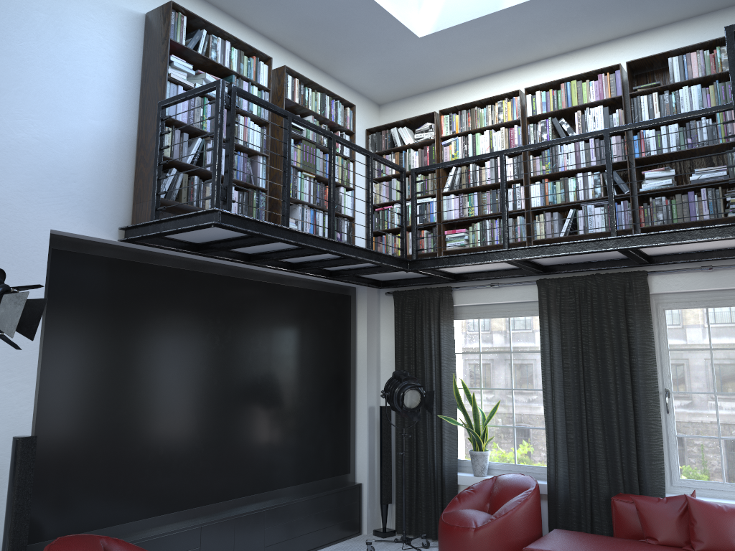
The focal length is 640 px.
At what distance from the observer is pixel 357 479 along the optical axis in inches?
250

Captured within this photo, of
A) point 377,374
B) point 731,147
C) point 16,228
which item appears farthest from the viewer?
point 377,374

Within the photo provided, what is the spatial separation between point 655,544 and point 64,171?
469 cm

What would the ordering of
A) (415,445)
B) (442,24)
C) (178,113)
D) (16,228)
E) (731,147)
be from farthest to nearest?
1. (415,445)
2. (442,24)
3. (731,147)
4. (178,113)
5. (16,228)

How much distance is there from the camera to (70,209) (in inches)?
158

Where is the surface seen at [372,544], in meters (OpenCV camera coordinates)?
(0.04, 2.70, 5.85)

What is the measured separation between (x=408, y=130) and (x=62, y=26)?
11.5 ft

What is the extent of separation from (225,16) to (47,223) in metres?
2.44

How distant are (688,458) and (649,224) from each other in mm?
1889

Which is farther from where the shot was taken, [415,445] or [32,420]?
[415,445]

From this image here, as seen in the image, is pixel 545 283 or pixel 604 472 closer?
pixel 604 472

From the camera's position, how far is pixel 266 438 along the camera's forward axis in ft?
17.6

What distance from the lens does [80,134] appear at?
4.13 m

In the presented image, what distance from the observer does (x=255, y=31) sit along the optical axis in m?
5.63

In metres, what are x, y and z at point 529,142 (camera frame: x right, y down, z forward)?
(1.48, -0.98, 5.81)

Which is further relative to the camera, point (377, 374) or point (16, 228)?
point (377, 374)

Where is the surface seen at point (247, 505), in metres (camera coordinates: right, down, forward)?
(-0.96, 2.06, 5.13)

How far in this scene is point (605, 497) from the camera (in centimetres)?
513

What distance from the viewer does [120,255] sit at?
4.41 m

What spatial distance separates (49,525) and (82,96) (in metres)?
2.69

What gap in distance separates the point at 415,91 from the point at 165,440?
4318 millimetres

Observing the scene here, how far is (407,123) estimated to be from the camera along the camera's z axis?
6.72m

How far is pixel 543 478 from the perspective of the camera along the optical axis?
567 cm
